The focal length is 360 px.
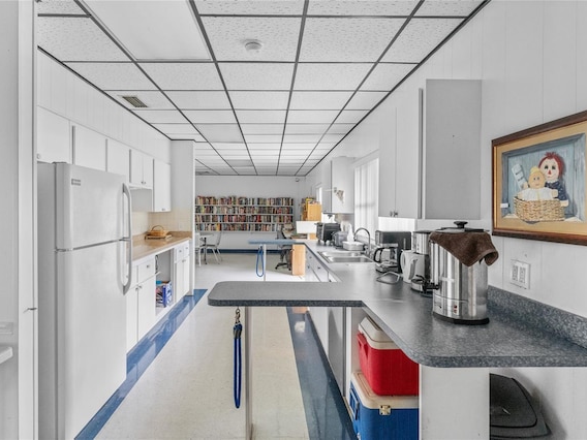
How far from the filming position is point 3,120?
5.57ft

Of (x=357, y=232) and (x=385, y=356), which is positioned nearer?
(x=385, y=356)

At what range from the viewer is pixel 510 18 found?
5.88ft

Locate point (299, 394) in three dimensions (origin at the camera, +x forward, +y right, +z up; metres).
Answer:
(2.75, 0.04, -1.33)

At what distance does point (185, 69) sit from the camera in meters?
2.84

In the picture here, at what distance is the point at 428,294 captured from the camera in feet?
6.99

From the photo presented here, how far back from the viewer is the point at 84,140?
10.2ft

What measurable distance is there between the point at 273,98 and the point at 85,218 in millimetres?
2152

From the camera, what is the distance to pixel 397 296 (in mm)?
2087

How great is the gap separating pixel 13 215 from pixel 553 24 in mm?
2560

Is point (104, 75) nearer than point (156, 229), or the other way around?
point (104, 75)

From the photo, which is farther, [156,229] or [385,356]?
[156,229]

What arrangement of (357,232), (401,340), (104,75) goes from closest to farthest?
(401,340) < (104,75) < (357,232)

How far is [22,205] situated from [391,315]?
6.18ft

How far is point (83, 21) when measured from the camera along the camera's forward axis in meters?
2.10

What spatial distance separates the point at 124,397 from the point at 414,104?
112 inches

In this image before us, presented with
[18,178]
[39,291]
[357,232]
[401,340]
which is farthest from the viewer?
[357,232]

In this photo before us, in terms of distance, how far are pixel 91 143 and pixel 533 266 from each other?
11.4 ft

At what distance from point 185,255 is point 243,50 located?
12.2 feet

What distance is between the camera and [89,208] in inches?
90.0

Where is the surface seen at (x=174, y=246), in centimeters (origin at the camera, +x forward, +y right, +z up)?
(477, -161, -35)

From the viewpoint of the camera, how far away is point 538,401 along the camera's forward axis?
1.62 meters

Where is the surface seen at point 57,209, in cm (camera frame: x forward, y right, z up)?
(208, -141, 7)
